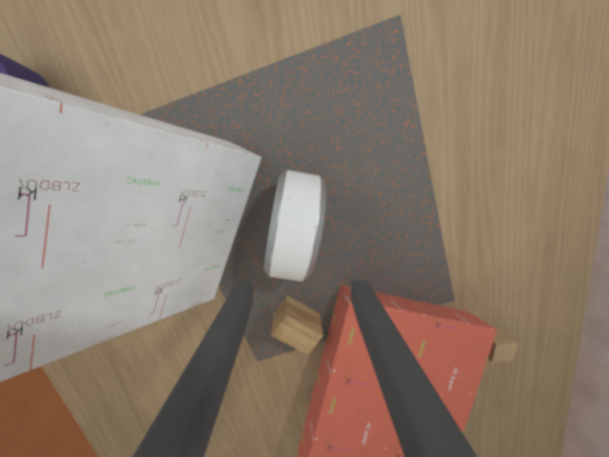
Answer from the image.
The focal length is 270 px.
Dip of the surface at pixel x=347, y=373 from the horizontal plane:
11 deg
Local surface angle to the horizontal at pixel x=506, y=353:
0 deg
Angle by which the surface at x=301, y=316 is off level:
90 deg
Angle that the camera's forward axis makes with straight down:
18 deg
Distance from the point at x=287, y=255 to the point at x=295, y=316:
104 mm
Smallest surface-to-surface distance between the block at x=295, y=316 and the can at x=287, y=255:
48 mm
